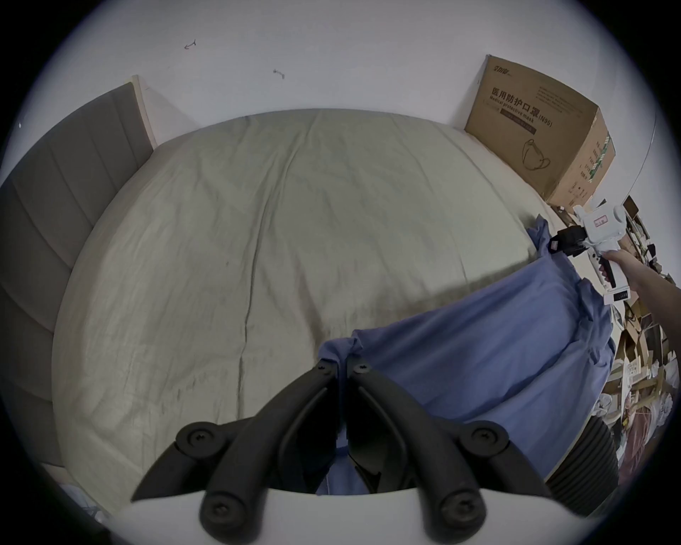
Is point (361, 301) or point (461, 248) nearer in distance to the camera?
point (361, 301)

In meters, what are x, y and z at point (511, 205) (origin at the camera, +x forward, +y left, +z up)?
(0.362, -0.422, 0.168)

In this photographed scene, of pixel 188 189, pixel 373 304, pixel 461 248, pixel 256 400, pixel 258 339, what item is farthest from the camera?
pixel 188 189

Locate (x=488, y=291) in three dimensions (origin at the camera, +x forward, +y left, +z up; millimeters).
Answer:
(208, -184, -23)

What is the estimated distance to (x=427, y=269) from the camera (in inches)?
9.03

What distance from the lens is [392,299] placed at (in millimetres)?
206

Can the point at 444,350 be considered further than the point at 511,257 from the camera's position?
No

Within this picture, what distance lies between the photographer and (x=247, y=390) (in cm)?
14.8

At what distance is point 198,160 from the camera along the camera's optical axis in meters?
0.37

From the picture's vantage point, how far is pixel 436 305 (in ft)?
0.67

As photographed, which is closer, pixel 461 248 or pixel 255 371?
pixel 255 371

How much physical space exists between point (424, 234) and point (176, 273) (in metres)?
0.34

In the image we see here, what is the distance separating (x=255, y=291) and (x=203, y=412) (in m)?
0.14

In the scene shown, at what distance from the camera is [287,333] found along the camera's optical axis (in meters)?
0.18

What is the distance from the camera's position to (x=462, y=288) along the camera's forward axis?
0.22 meters

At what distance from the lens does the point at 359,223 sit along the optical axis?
262 millimetres

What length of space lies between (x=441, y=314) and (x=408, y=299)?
0.04 metres

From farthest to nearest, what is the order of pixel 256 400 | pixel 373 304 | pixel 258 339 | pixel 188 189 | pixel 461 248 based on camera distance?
pixel 188 189 → pixel 461 248 → pixel 373 304 → pixel 258 339 → pixel 256 400

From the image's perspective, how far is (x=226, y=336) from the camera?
17.2 cm

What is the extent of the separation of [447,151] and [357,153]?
1.043 feet

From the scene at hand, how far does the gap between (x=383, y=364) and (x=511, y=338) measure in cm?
18.1

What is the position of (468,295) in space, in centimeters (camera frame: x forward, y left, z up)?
(21.1, -15.3, -2.7)

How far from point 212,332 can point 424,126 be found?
2.957 feet
